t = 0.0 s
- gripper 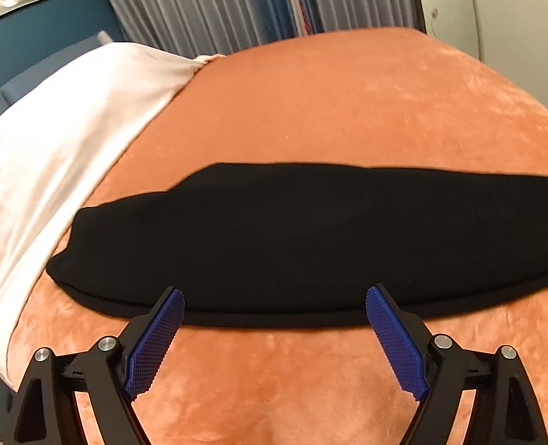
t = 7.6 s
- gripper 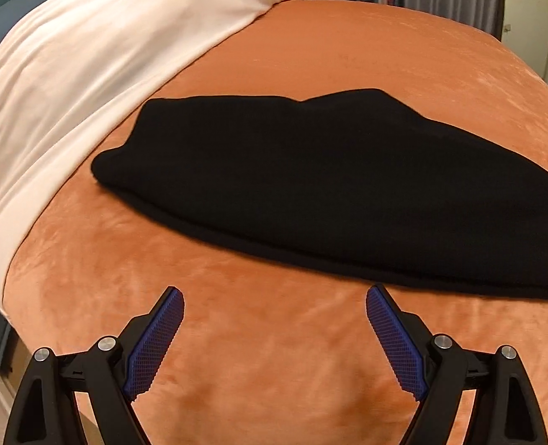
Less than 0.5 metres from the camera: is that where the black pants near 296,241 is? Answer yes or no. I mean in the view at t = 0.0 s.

yes

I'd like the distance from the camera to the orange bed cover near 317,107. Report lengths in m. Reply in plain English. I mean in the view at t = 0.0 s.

From the look of it, the orange bed cover near 317,107 is 0.474 metres from the camera.

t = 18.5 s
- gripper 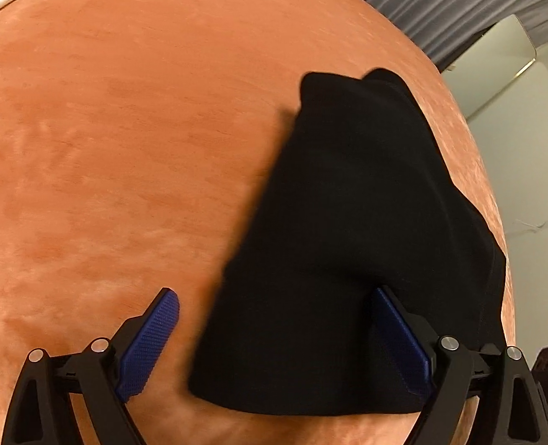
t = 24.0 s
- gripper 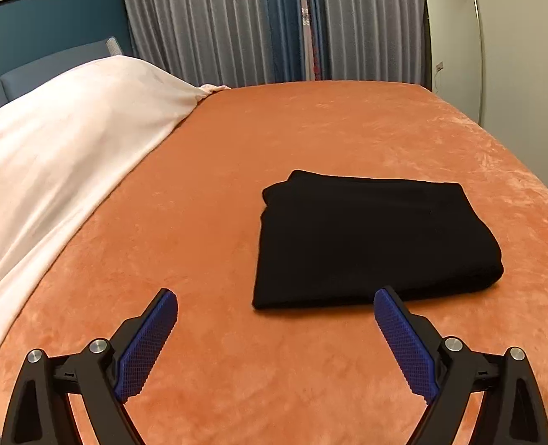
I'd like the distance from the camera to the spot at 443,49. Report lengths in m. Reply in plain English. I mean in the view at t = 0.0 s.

The camera is separated from the spot at 443,49 by 0.624 metres.

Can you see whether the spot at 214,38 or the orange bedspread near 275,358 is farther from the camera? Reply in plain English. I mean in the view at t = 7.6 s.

Looking at the spot at 214,38 and the orange bedspread near 275,358, the one further back is the spot at 214,38.

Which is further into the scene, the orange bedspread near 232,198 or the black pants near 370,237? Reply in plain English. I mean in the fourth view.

From the camera's viewpoint, the farther of the orange bedspread near 232,198 and the black pants near 370,237 is the orange bedspread.

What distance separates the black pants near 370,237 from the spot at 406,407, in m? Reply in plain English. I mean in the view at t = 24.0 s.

The black pants near 370,237 and the spot at 406,407 are 0.209 metres apart.

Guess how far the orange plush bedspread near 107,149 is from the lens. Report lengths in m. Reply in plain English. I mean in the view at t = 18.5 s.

From the lens, the orange plush bedspread near 107,149 is about 0.120 metres away.

